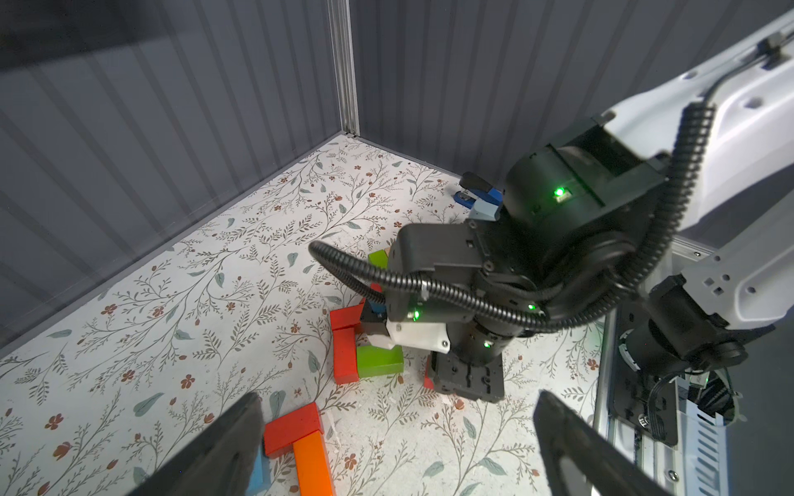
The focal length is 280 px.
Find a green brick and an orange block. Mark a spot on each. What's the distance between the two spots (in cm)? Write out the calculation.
Green brick: at (376, 360), depth ≈ 35.8 cm
Orange block: at (307, 466), depth ≈ 28.7 cm
Difference across the image ≈ 10.0 cm
Depth difference = 35.8 − 28.7 = 7.1 cm
Total distance = √(difference across the image² + depth difference²) = √(10.0² + 7.1²) = 12.3 cm
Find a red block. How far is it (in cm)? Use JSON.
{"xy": [345, 366], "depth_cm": 35.4}
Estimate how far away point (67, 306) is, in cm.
45.2
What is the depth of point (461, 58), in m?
0.580
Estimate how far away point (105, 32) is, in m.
0.373
